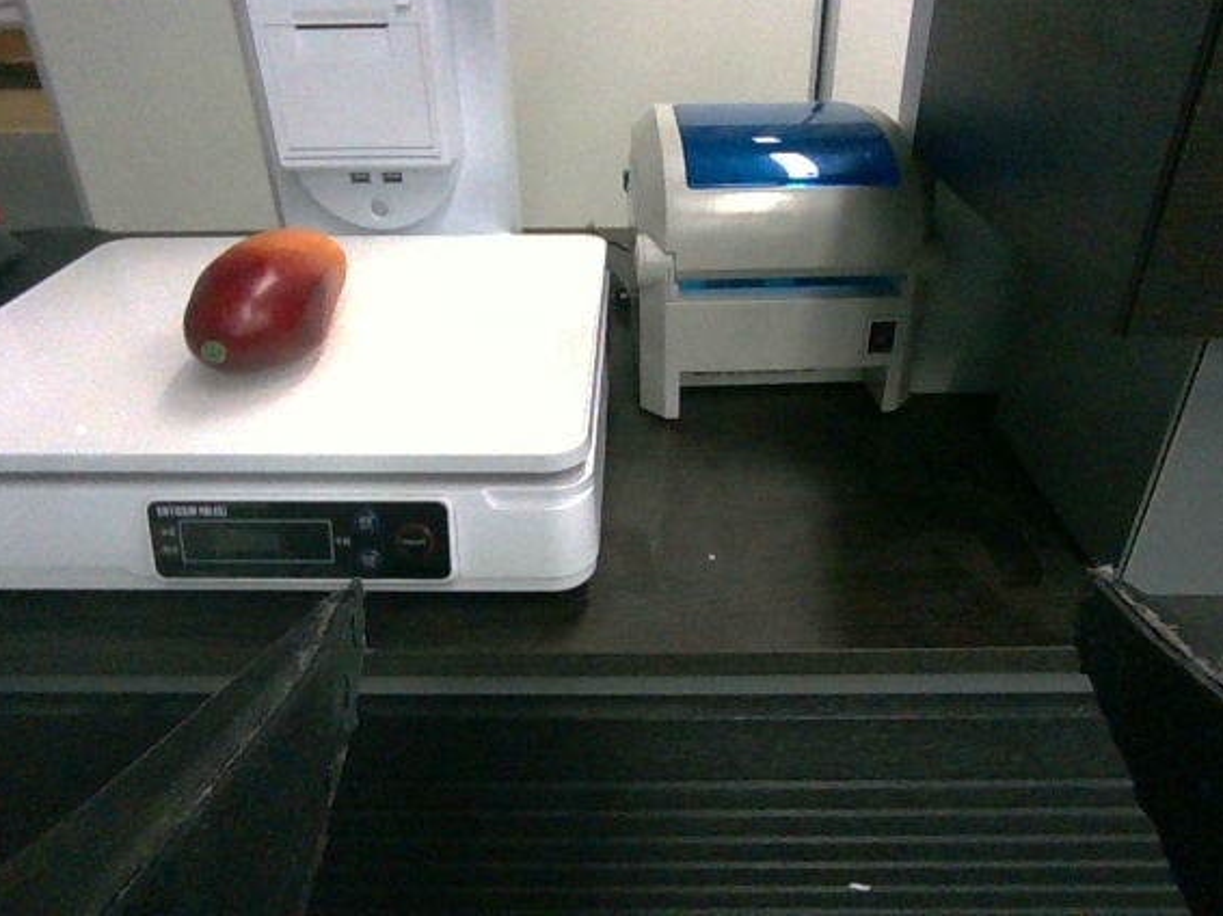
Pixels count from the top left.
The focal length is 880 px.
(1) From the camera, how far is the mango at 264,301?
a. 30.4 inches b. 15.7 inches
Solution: b
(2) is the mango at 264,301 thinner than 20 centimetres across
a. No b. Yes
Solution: b
